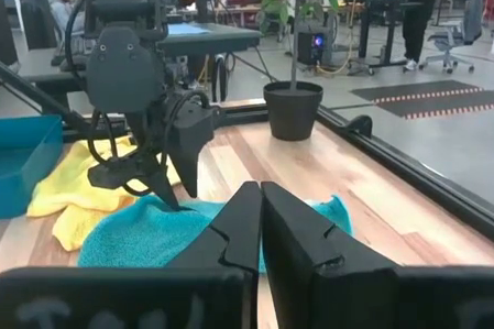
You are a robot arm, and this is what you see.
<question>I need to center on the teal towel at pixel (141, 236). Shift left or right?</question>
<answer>It's left for the teal towel at pixel (141, 236).</answer>
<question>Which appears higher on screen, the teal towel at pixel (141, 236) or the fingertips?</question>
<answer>The fingertips are higher in the photo.</answer>
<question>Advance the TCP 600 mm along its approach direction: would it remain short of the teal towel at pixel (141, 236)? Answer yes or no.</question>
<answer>no</answer>
